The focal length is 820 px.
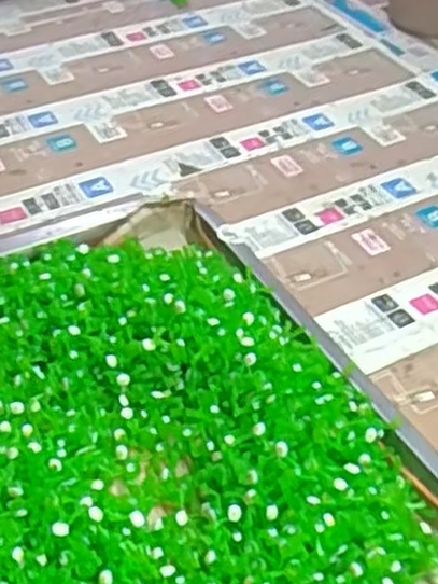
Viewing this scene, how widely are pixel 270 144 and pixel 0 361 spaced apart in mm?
290

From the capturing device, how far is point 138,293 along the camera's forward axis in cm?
44.4

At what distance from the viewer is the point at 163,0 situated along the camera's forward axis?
0.804 m

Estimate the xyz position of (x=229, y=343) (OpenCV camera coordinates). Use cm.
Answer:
(0.5, 2.6, 42.2)

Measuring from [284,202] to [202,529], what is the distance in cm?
26.7

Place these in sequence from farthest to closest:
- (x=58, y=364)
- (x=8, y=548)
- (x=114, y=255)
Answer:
(x=114, y=255), (x=58, y=364), (x=8, y=548)

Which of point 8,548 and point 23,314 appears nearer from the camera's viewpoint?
point 8,548

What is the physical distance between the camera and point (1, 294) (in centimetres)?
45.1

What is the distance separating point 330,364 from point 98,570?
0.518ft

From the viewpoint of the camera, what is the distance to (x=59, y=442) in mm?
391

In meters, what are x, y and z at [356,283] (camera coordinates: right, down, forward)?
(0.084, -0.005, 0.512)

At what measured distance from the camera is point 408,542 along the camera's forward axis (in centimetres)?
36.9

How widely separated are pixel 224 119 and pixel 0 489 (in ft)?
1.225

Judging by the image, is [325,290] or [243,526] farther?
[325,290]

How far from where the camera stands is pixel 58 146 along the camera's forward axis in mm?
606

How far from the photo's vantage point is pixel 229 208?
1.844 feet

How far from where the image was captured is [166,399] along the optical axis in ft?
1.372

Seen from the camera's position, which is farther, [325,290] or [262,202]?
[262,202]

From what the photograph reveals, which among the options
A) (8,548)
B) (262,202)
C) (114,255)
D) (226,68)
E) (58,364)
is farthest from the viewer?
(226,68)

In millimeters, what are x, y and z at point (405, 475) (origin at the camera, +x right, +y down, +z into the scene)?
(87, 86, 393)

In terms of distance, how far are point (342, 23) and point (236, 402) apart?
49.2 cm

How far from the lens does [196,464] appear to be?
394mm

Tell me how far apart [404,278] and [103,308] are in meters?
0.194
